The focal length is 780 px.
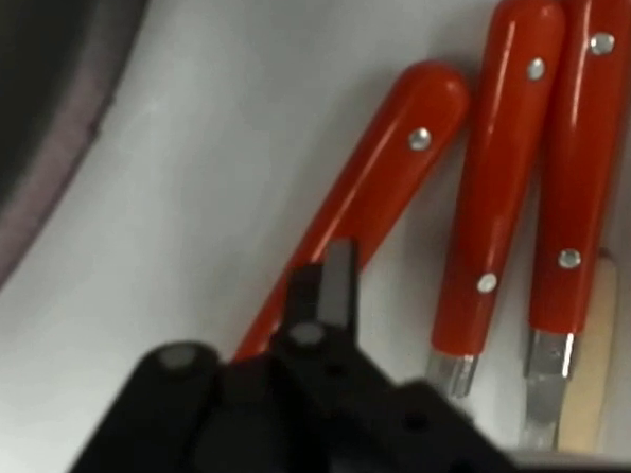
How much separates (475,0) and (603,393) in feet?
0.338

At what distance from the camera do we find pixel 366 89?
171mm

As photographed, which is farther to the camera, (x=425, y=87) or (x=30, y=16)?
(x=425, y=87)

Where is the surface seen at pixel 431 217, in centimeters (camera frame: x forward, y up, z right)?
(18.3, 0.4, 2.7)

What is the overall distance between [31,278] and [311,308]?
0.245 feet

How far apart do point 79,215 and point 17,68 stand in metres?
0.044

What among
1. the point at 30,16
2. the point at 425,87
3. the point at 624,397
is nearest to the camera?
the point at 30,16

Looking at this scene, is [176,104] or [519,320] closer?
[176,104]

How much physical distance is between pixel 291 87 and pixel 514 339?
0.277 feet

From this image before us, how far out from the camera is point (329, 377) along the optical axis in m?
0.112

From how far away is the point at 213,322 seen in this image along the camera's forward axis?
0.186 meters

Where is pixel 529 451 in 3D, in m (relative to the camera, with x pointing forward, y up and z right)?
(0.197, -0.054, 0.054)

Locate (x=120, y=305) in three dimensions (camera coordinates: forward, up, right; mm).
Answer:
(182, -16, -44)

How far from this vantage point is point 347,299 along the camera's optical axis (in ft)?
0.447

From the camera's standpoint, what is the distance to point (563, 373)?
0.617ft

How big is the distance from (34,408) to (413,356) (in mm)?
90

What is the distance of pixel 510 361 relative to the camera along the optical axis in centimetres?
19.6

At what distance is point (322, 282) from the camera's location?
0.142m

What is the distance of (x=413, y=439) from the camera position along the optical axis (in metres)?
0.092

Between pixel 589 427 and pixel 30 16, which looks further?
pixel 589 427

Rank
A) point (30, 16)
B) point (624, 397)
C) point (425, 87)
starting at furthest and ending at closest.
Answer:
1. point (624, 397)
2. point (425, 87)
3. point (30, 16)

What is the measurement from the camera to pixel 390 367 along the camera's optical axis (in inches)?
7.69

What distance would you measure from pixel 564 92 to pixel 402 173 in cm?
3.9
